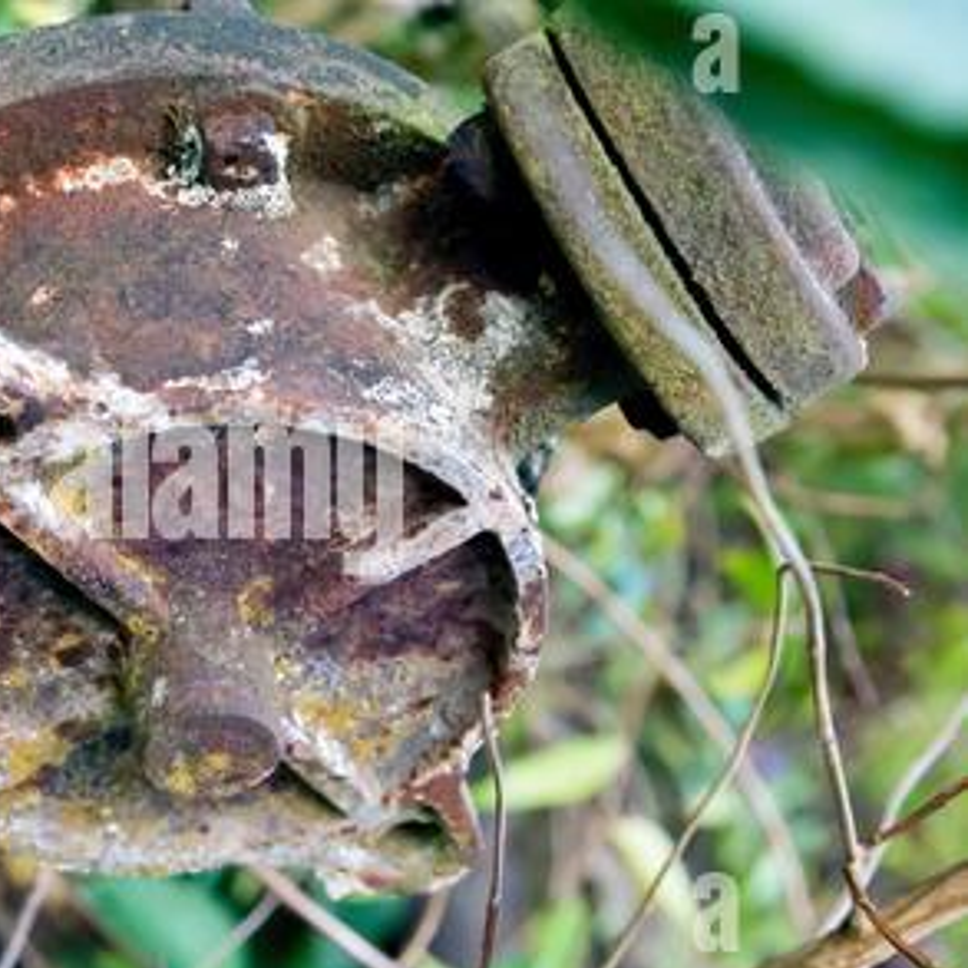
In this picture, how far from the camera is the corroded metal fitting located at x=685, y=229 in m? Round it. Just the number.
0.59
Please report the distance between the lens and the rusted metal flange located at x=160, y=626. In m, please. Round it. Just the number.
0.62
